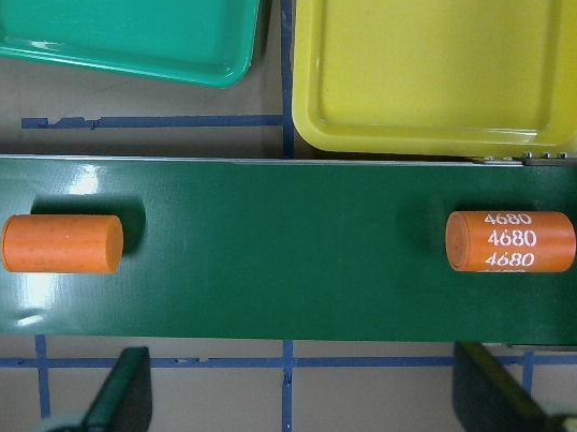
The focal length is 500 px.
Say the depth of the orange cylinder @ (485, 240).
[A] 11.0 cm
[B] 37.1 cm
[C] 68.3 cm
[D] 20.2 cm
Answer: [B] 37.1 cm
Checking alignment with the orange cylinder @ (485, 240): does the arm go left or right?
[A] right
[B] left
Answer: [A] right
